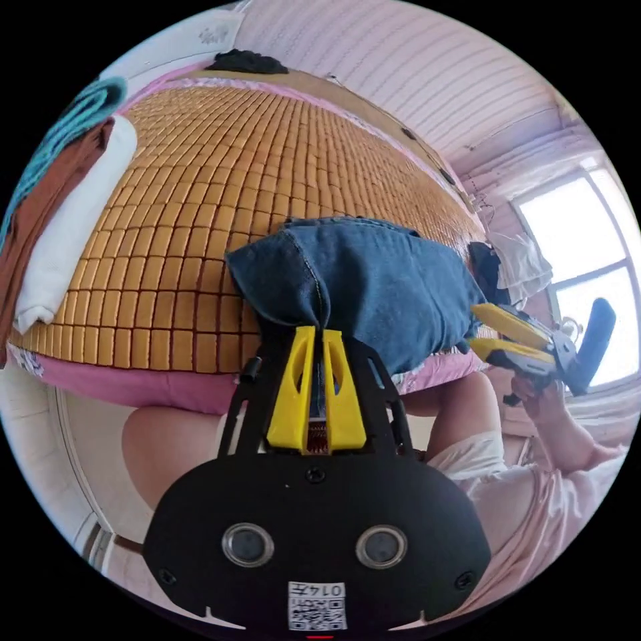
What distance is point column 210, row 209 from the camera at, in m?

0.200 metres

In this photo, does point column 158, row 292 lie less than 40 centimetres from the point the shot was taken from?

yep

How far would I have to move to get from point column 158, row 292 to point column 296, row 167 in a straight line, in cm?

33.0 centimetres

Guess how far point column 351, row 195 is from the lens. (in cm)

34.2 centimetres

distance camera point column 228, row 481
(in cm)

4.1 centimetres

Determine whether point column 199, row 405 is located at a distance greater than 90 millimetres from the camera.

yep

